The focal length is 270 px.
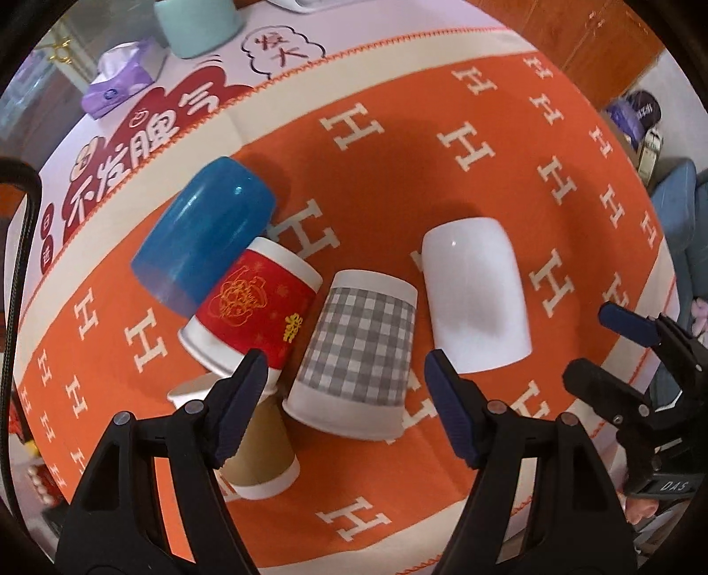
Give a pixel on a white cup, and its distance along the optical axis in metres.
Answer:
[475, 296], 0.143 metres

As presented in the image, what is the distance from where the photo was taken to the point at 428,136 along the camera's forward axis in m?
0.219

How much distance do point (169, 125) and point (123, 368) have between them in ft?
0.896

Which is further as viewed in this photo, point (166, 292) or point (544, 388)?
point (544, 388)

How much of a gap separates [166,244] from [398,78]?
27.3 centimetres

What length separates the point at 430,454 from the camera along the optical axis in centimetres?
17.7

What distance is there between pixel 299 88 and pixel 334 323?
24.4 cm

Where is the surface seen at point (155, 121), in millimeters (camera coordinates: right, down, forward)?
(-242, -198, 236)

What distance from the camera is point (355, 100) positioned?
22.8cm

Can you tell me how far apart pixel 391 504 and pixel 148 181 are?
390 mm

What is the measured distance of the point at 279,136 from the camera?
22.1 cm

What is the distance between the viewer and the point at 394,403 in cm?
13.0

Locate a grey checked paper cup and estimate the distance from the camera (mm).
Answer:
(358, 349), 132 mm

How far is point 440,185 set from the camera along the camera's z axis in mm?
211

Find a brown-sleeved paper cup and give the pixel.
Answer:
(259,460)

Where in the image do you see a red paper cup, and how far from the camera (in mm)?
(256, 309), 139 mm

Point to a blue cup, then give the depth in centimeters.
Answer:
[201, 236], 15.1 centimeters

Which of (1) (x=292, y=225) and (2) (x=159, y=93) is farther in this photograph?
(2) (x=159, y=93)

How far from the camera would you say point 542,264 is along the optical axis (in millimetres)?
199

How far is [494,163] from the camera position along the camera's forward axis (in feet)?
0.705

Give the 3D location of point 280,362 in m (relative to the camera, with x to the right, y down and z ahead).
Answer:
(-0.039, 0.049, 0.150)
